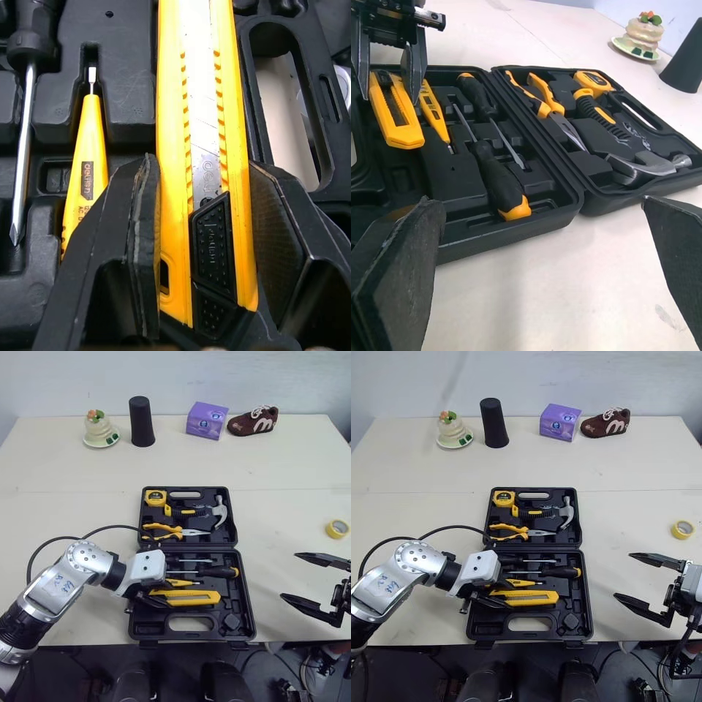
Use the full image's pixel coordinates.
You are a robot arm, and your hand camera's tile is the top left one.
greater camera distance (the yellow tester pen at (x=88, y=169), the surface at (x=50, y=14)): surface at (x=50, y=14)
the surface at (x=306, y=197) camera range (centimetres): 6.8
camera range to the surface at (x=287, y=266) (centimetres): 6.4
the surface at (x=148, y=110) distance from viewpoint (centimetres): 11.3
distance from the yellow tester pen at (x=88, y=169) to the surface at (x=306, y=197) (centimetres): 7.4
